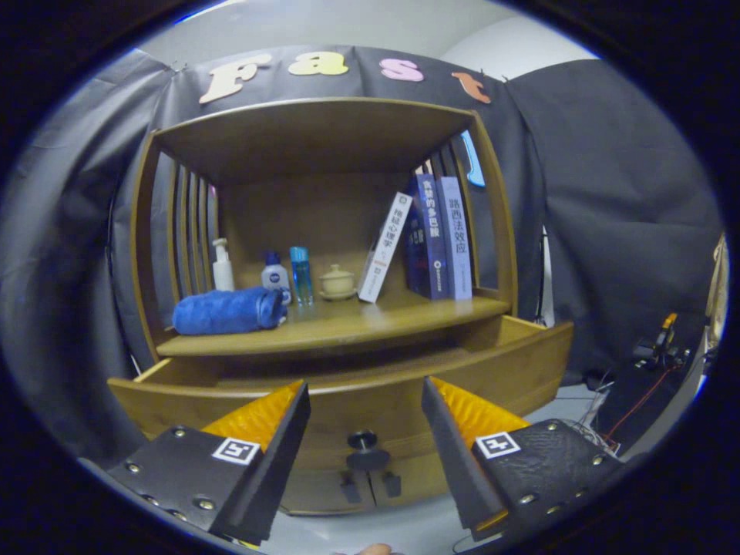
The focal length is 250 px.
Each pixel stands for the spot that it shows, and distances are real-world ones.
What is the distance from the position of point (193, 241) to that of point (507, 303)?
1.922 ft

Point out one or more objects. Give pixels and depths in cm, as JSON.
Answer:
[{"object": "drawer", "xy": [360, 386], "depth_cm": 18.8}]

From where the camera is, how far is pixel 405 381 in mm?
193

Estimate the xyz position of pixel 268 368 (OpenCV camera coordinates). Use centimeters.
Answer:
(-20.4, 20.8, 44.9)

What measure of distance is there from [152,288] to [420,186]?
49.4 centimetres

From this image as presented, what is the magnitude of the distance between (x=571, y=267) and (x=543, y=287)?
20.3cm

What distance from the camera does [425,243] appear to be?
0.460 meters

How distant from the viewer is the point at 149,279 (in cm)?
24.9

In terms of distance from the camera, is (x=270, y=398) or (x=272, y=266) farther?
(x=272, y=266)

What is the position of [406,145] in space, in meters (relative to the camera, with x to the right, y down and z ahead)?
(0.082, -0.338, 0.485)

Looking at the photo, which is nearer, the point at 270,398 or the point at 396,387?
the point at 270,398

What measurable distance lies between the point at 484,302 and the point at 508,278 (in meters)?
0.060

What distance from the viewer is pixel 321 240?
634 millimetres

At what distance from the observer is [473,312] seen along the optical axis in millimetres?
336

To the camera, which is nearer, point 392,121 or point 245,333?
point 245,333

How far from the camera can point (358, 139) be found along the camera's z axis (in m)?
0.441

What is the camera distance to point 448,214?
42.1 cm

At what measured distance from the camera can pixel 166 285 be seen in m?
0.592
